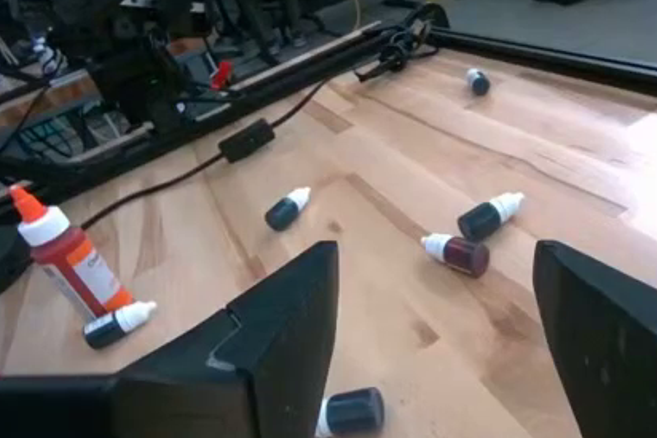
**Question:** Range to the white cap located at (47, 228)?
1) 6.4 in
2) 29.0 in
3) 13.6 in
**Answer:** 3)

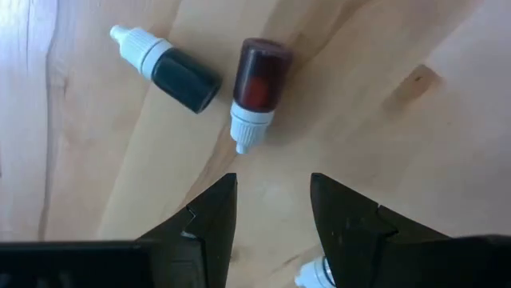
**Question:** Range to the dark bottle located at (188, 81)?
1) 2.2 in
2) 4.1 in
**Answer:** 2)

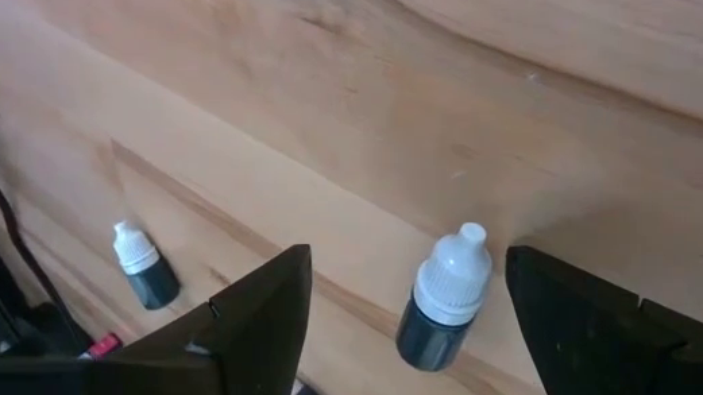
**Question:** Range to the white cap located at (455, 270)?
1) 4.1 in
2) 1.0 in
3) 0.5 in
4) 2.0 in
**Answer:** 1)

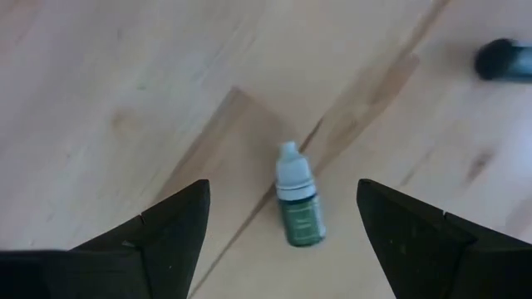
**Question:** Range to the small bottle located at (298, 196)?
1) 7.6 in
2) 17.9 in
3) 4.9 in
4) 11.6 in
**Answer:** 3)

